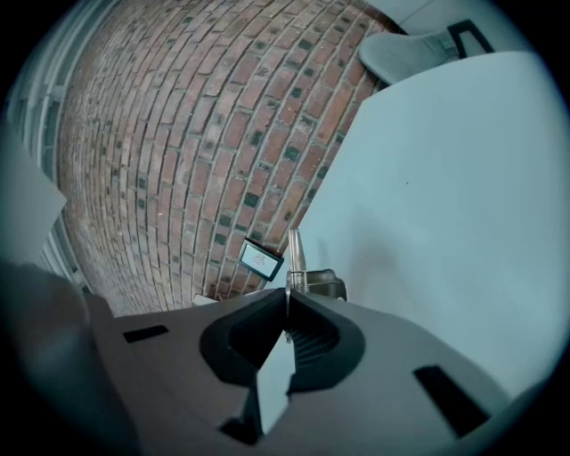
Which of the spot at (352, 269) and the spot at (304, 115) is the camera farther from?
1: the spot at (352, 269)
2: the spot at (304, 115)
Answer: 2: the spot at (304, 115)
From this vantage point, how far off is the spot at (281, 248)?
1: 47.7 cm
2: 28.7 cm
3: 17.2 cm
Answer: 1: 47.7 cm
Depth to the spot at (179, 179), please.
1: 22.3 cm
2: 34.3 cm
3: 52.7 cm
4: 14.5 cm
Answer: 2: 34.3 cm
